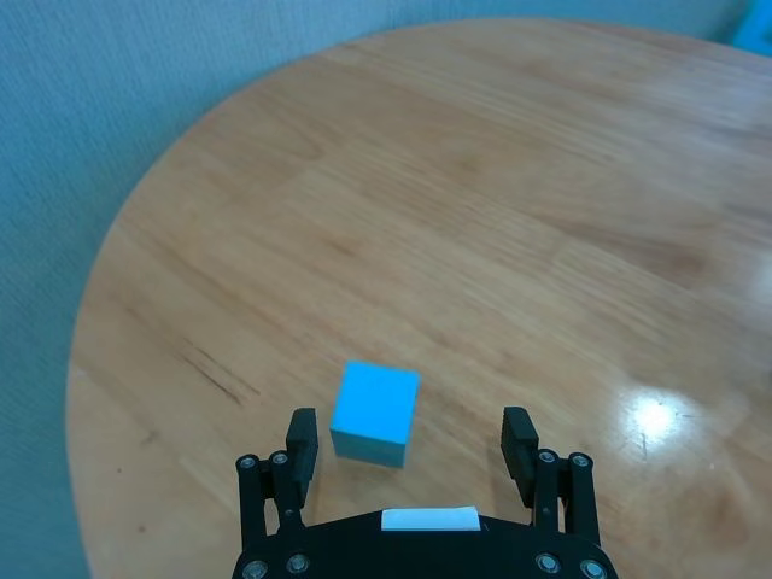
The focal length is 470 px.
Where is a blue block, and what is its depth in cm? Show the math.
Location: (376, 397)
Edges: (364, 461), (382, 366)
Apparent size = sqrt((382 - 364)**2 + (461 - 366)**2) = 97 px
Physical size ~ 4.0 cm
Depth = focal length * physical size / apparent size = 470 * 4.0 / 97 = 19.4 cm
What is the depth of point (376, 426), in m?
0.178
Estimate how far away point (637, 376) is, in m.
0.223
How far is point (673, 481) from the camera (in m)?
0.194
